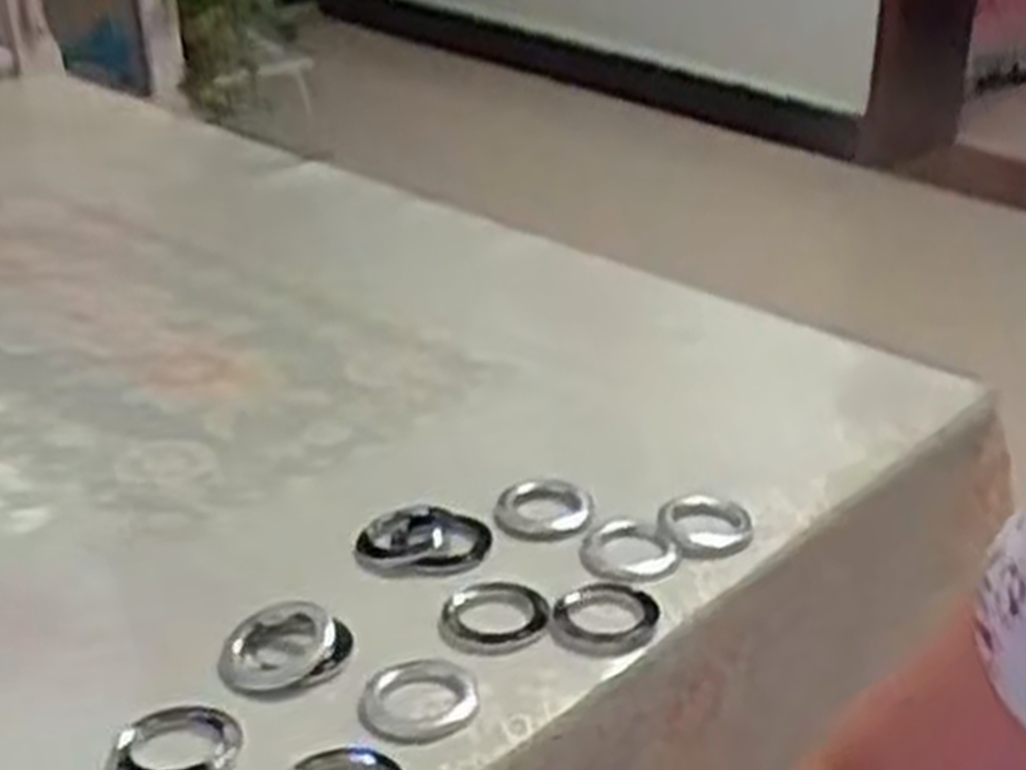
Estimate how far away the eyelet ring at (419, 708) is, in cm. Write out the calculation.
Edge pixels: (358, 702), (478, 702)
Physical size ≈ 6.6 cm
Size in pixels = 478 - 358 = 120 px
Focal length ≈ 1440 px
Distance from the camera = focal length · physical size / size in pixels = 1440 · 6.6 / 120 = 79.2 cm
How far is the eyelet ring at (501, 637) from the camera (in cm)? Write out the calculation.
Edge pixels: (439, 617), (549, 617)
Physical size ≈ 6.4 cm
Size in pixels = 549 - 439 = 110 px
Distance from the camera = focal length · physical size / size in pixels = 1440 · 6.4 / 110 = 83.8 cm
